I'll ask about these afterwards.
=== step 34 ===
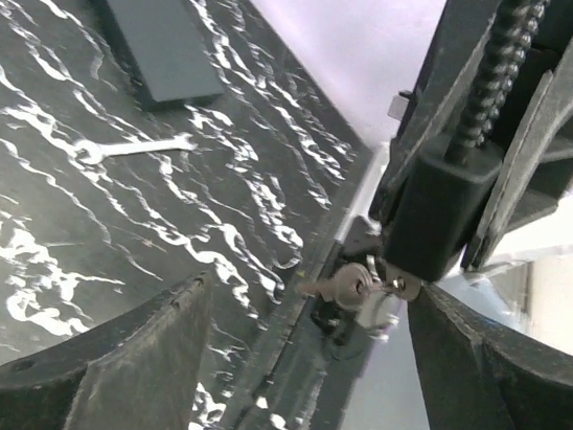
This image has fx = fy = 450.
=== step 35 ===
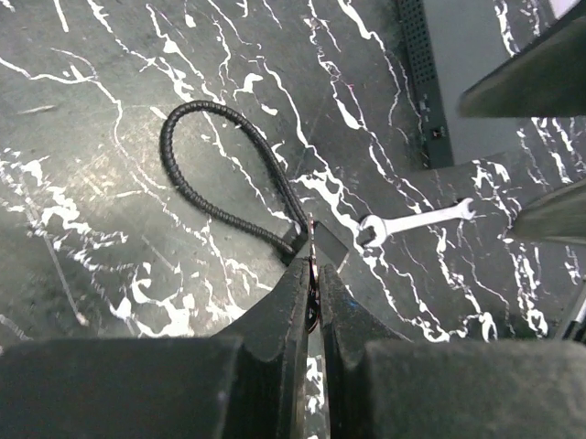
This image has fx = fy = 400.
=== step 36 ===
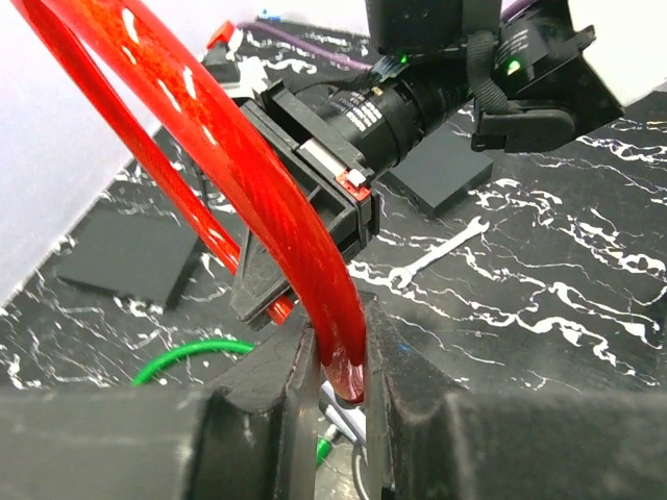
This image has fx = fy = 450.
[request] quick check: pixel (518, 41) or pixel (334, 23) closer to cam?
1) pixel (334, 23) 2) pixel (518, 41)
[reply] 2
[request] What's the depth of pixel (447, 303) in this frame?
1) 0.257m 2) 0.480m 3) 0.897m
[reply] 2
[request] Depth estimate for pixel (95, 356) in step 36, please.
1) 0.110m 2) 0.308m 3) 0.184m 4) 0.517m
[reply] 4
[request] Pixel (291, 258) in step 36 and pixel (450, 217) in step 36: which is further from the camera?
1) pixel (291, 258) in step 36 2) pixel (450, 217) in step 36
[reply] 2
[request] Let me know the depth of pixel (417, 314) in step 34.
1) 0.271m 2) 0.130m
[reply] 2
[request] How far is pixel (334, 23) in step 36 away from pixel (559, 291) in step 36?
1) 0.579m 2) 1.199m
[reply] 1
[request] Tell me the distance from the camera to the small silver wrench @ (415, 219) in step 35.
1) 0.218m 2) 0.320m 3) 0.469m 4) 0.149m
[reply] 2
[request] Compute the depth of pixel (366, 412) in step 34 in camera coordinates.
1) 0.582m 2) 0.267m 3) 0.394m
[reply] 1
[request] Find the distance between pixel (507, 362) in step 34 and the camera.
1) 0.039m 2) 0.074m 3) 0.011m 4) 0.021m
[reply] 2
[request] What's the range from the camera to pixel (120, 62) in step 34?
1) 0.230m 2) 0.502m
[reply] 2
